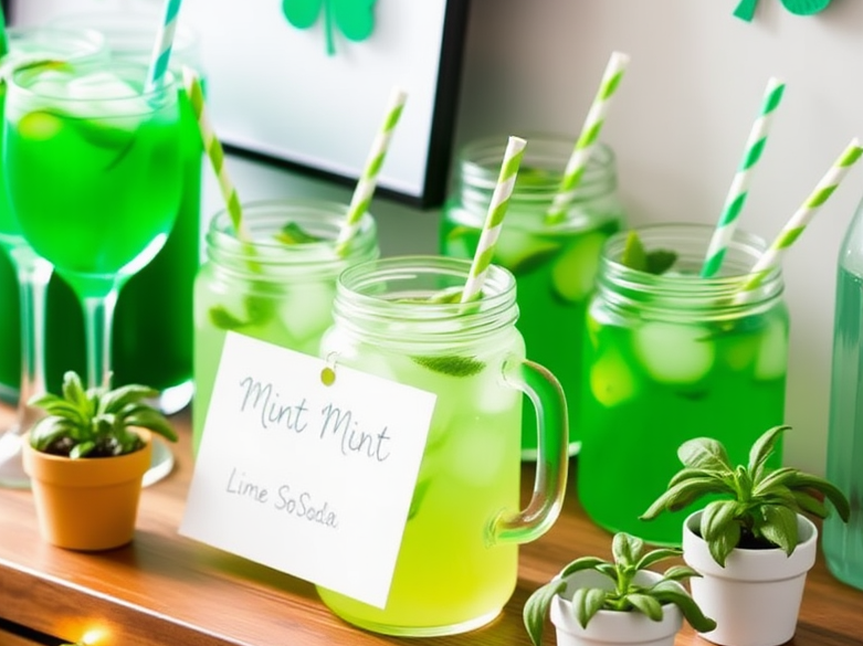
Question: From this vantage point, how far off is the green glass container at pixel 673,371?
Answer: It's roughly 1.24 m from the lens.

Question: depth from camera for the white sign card
Answer: It's 1.20 m away.

Question: Tell me the distance from the viewpoint to the surface at 267,293.
Answer: The depth is 1.28 m.

Question: Checking: how far is the glass mason jar at pixel 458,438 from my camera right now?
Answer: About 1.17 m.

Question: Is the green and white striped straw at pixel 742,181 less than 2 m away from where the picture was taken?
Answer: yes

Question: Tell me how far into the scene the surface at 476,384 sits, measured from the camera.
Answer: 1.17 m or so.

Question: Please report the distance between the lens and the surface at 158,632.
Answer: The surface at 158,632 sits about 1.20 m away.

Question: Let me know the depth of the surface at 59,578.
Answer: 1.24 m or so.

